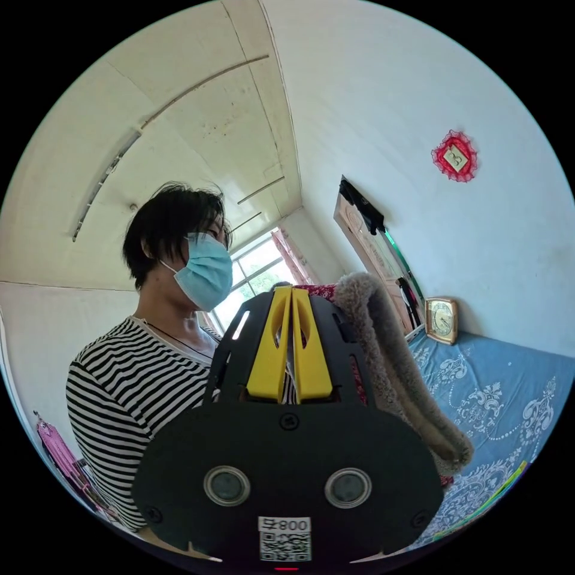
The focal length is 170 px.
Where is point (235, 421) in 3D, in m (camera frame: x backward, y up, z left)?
(-0.043, -0.042, 0.018)

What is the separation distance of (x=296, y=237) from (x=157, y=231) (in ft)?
11.65

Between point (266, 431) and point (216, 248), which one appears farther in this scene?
point (216, 248)

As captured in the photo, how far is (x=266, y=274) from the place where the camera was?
4052mm

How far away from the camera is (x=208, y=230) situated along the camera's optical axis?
9.90 inches

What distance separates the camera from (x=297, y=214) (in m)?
3.50

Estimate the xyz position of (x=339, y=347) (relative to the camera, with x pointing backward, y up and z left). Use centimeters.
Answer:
(-7.5, -2.6, -2.3)

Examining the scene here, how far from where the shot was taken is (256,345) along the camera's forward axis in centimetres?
7.5

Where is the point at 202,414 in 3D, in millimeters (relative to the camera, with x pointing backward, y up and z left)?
(-43, -41, 30)

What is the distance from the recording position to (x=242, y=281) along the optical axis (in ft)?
13.49

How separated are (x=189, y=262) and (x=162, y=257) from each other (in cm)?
5.0

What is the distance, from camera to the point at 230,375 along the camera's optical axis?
2.44 inches

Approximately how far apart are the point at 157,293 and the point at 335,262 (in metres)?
3.60

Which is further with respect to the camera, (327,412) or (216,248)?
(216,248)

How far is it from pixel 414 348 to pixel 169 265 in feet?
6.25

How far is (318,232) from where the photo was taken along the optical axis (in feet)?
11.51

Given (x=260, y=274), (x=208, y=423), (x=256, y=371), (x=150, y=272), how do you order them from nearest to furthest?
(x=208, y=423) → (x=256, y=371) → (x=150, y=272) → (x=260, y=274)

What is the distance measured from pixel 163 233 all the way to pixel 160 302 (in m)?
0.11

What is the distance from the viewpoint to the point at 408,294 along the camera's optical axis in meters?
1.56

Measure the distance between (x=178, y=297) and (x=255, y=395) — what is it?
249 mm

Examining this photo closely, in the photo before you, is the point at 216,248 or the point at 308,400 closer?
the point at 308,400

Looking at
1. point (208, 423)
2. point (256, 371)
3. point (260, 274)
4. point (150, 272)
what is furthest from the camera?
point (260, 274)

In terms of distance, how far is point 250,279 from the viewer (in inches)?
161.20
